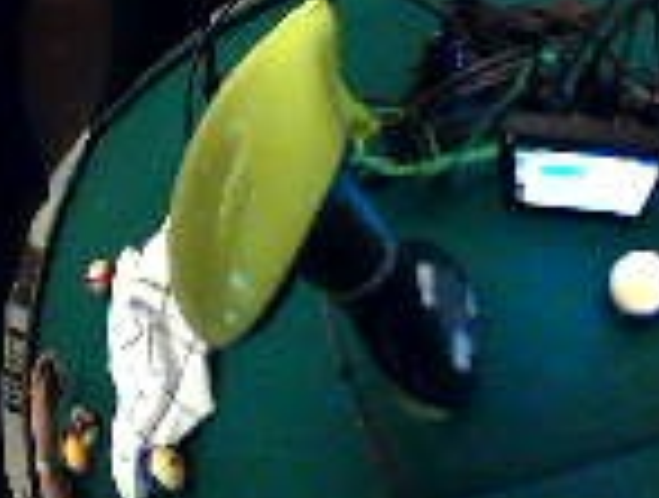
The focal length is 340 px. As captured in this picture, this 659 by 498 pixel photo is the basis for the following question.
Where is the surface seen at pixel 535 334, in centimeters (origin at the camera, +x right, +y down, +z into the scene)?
(15.7, 6.6, 22.6)

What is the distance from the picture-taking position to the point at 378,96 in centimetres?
43.7

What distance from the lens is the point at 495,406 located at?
219 millimetres

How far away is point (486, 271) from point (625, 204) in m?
0.138

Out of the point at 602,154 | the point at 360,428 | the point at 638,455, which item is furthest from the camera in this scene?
the point at 360,428

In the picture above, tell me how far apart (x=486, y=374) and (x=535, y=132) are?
7.43 inches

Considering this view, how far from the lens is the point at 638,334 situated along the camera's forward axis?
0.180 m

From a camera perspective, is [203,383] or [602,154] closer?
[602,154]

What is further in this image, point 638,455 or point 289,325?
point 289,325

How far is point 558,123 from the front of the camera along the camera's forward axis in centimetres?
19.6

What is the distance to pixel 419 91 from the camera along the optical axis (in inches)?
13.64

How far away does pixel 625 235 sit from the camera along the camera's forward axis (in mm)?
219

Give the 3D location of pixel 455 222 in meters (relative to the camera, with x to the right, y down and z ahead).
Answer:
(0.114, -0.027, 0.304)

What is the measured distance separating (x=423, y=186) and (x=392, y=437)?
23.9 cm

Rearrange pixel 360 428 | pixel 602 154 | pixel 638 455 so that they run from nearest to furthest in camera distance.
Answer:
pixel 638 455, pixel 602 154, pixel 360 428

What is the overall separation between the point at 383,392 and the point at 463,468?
0.299 ft

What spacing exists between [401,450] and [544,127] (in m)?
0.272

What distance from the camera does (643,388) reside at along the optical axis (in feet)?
0.533

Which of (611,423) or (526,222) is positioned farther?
(526,222)

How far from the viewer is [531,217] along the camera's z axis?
271mm

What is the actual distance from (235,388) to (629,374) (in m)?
0.371

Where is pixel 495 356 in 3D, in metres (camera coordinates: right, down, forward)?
(0.125, 0.085, 0.235)

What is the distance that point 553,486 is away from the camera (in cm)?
14.4
